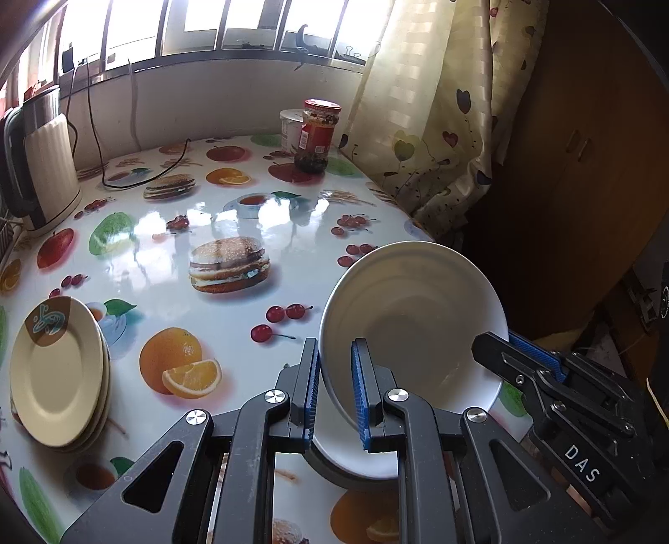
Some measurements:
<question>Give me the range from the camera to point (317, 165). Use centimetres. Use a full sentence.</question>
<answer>From the viewpoint of this photo, point (317, 165) is 44.7 centimetres away.</answer>
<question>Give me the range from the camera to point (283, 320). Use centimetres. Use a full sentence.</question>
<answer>From the viewpoint of this photo, point (283, 320) is 24.6 centimetres away.</answer>
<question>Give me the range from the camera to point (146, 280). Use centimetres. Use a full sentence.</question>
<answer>From the viewpoint of this photo, point (146, 280) is 23.1 centimetres away.</answer>
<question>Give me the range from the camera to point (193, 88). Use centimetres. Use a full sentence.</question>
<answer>From the viewpoint of this photo, point (193, 88) is 38.8 centimetres away.</answer>
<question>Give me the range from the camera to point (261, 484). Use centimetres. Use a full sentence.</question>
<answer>From the viewpoint of this photo, point (261, 484) is 4.3 centimetres away.</answer>
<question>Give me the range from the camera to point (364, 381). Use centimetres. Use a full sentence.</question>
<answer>From the viewpoint of this photo, point (364, 381) is 8.5 centimetres away.</answer>
